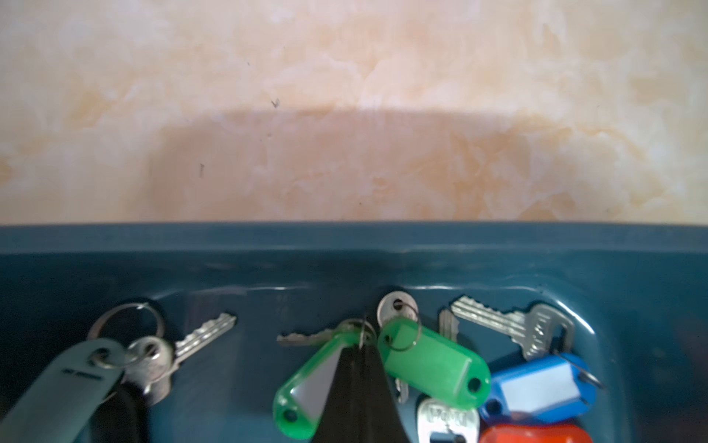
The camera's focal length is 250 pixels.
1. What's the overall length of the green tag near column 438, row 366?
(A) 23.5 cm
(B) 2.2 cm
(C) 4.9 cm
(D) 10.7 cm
C
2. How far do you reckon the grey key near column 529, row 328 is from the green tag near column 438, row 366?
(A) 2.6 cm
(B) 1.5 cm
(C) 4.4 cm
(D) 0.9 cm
C
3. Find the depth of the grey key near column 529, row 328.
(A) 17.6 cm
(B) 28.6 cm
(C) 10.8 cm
C
